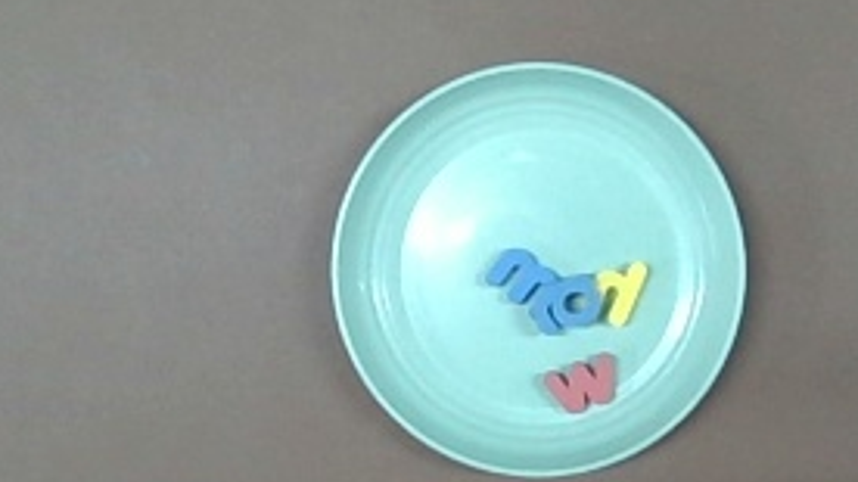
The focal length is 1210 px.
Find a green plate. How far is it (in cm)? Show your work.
Location: (558, 163)
Edges: (539, 63), (539, 477)
Apparent size = 477 - 63 = 414 px
Actual size: about 20.1 cm
Depth = focal length * actual size / apparent size = 1210 * 20.1 / 414 = 58.7 cm
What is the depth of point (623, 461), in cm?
61.2
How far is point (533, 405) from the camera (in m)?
0.605
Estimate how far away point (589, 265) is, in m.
0.602
